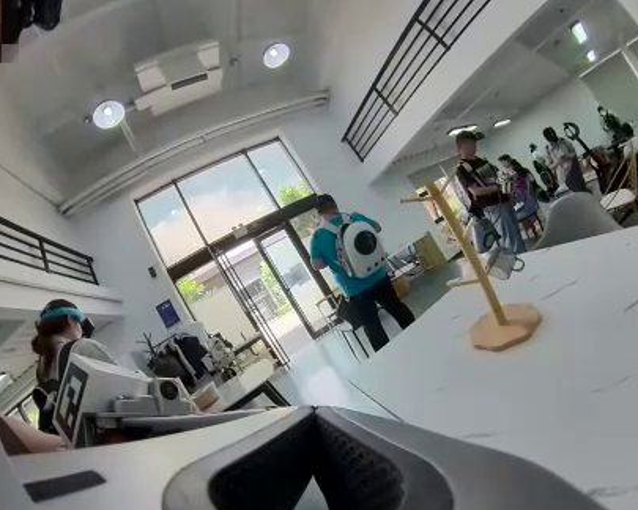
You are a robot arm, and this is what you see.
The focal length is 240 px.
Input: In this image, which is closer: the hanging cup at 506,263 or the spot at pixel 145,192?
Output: hanging cup at 506,263
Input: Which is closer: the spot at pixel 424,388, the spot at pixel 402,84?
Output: spot at pixel 424,388
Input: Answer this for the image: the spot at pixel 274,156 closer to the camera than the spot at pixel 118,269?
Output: No
